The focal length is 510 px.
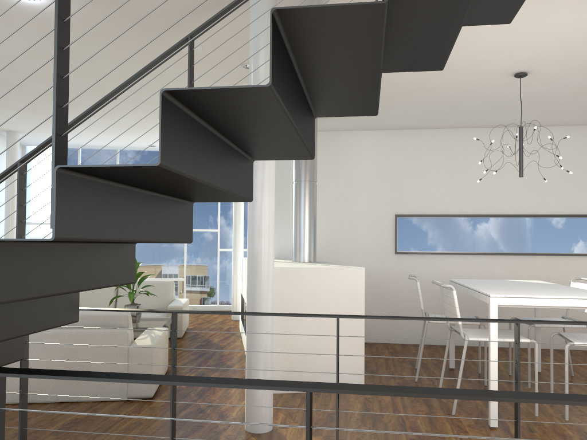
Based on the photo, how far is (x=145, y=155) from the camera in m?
7.65

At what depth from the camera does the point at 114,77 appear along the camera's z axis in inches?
169

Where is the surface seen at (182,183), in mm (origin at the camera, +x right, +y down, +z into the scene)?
(-314, -140, 1433)

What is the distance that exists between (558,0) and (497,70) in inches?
39.1

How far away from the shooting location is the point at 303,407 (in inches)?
123

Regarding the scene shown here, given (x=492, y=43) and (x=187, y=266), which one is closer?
(x=492, y=43)

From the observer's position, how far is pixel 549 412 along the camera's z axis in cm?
305

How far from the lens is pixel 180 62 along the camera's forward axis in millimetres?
3934

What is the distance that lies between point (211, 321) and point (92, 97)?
123 inches

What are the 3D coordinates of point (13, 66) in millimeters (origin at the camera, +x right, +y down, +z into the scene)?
(-2235, -1335, 4056)

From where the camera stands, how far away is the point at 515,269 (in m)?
5.05

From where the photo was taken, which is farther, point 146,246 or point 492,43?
point 146,246

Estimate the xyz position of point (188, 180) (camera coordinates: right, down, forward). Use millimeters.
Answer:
(-283, -142, 1368)

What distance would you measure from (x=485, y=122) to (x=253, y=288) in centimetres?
334

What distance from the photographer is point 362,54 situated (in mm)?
1335

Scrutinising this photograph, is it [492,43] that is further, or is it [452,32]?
[492,43]

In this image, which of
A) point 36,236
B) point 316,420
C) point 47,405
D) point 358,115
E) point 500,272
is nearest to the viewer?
point 358,115

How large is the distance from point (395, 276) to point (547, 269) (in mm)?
1473

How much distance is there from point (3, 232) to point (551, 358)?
21.6 feet

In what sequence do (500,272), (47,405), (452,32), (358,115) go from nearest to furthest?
(452,32) → (358,115) → (47,405) → (500,272)

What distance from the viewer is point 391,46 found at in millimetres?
1706

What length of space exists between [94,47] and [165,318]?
2.46 metres

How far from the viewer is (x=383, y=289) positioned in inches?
206
